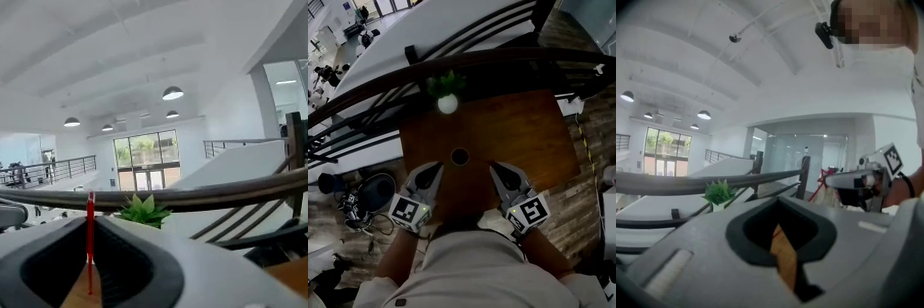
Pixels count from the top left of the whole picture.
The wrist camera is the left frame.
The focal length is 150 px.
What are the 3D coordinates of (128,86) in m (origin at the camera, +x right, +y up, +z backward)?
(-0.805, 2.423, -5.272)

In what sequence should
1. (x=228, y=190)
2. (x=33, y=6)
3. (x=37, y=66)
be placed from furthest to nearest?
(x=37, y=66)
(x=33, y=6)
(x=228, y=190)

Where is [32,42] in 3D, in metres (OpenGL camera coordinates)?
(-2.437, 2.520, -2.160)

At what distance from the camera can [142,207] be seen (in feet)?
1.647

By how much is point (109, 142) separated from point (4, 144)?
4.112 m

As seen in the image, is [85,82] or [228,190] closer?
[228,190]

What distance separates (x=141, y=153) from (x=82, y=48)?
4.445m

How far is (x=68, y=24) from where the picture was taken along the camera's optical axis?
2.202 meters

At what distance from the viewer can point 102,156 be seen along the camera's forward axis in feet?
20.397

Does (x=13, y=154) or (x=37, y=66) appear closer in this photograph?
(x=37, y=66)

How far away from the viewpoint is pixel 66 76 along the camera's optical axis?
393.1cm

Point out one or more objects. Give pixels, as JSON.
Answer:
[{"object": "star stick", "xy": [89, 239]}]

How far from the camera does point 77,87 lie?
457.9cm

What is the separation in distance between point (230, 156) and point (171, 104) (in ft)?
16.246

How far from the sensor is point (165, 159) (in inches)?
259.05

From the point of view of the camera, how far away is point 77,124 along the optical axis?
14.792 ft

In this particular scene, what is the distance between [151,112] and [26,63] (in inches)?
192.34

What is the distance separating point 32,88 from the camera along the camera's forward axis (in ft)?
12.506
